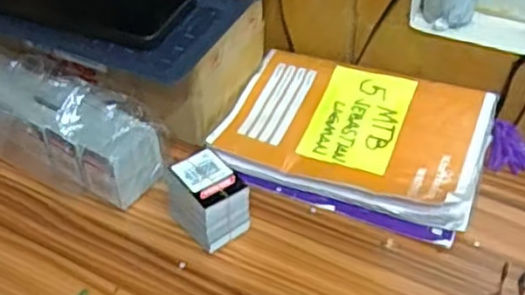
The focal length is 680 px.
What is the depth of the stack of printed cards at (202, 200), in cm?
50.5
